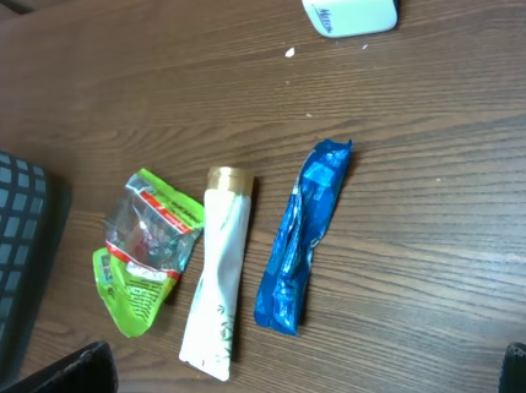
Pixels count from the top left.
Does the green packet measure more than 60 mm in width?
yes
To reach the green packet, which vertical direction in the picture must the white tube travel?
up
